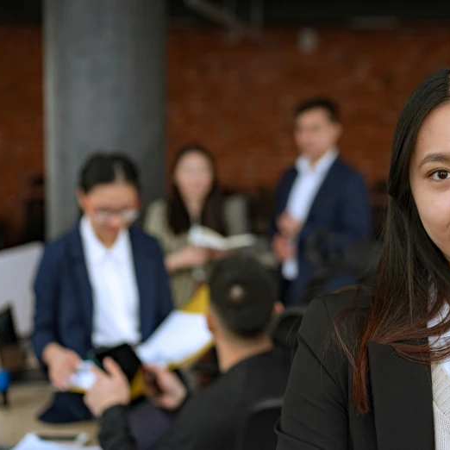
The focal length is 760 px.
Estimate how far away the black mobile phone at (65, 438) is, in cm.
201.2
